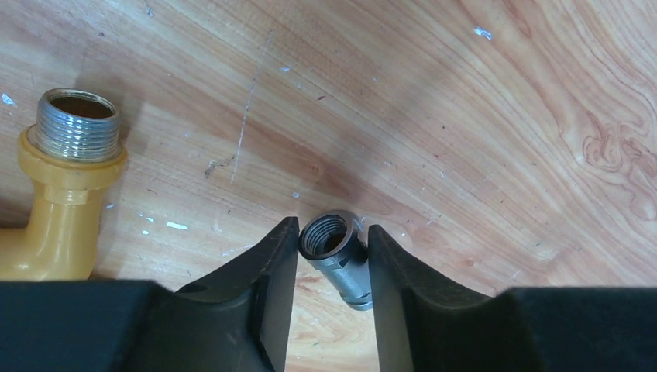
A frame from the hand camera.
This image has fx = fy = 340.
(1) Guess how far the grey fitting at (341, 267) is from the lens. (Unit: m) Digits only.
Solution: 0.138
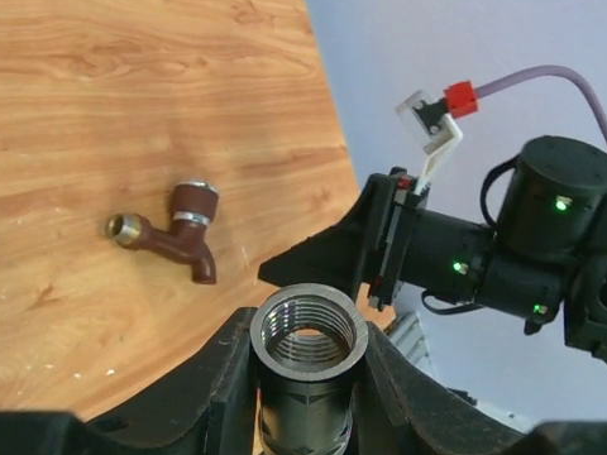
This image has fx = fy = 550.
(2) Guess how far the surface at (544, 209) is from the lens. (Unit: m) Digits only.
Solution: 0.324
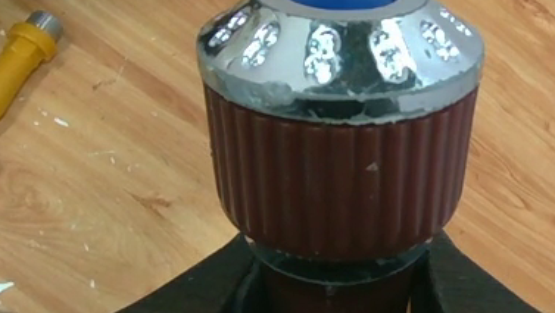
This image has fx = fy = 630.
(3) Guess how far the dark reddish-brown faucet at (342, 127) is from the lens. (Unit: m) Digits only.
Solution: 0.075
